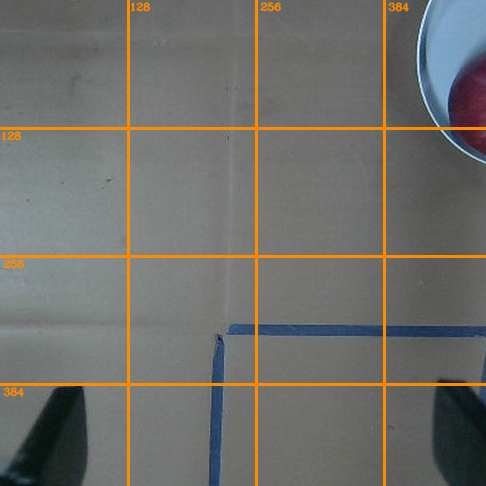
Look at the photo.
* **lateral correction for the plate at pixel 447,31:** Right
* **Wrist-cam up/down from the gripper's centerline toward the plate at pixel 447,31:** Up
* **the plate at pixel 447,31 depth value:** 42.4 centimetres
